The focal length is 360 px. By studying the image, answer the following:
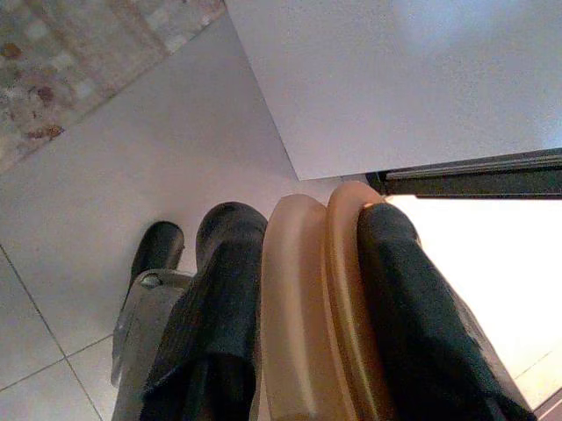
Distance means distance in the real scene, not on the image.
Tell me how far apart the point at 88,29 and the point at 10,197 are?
0.960ft

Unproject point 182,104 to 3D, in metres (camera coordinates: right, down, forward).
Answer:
(-0.175, -0.180, 0.606)

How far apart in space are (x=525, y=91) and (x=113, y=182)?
56.7cm

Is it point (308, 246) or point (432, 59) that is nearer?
point (308, 246)

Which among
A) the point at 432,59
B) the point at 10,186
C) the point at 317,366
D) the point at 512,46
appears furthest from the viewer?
the point at 10,186

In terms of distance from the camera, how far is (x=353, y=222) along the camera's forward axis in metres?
0.09

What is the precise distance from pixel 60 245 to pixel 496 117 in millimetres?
613

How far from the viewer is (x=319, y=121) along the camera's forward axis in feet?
1.60

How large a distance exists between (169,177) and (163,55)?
0.20 metres

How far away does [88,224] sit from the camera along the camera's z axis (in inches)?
22.67

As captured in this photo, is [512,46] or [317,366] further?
[512,46]

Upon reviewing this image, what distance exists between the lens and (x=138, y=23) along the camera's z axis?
0.58 meters

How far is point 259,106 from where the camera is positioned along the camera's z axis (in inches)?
24.99

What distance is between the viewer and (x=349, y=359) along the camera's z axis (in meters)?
0.06

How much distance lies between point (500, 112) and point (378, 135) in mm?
146

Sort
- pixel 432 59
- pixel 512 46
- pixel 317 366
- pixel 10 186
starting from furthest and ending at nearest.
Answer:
pixel 10 186 → pixel 432 59 → pixel 512 46 → pixel 317 366

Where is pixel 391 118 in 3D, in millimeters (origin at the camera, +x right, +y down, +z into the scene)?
(105, -89, 347)

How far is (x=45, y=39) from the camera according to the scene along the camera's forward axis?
1.788 ft

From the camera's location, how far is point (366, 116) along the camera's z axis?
381 mm

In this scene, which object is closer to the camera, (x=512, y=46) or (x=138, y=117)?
(x=512, y=46)

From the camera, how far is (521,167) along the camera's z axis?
0.41 metres

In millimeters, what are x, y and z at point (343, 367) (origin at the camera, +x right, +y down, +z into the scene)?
(11, 28, 63)

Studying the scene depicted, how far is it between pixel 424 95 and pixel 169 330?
293mm
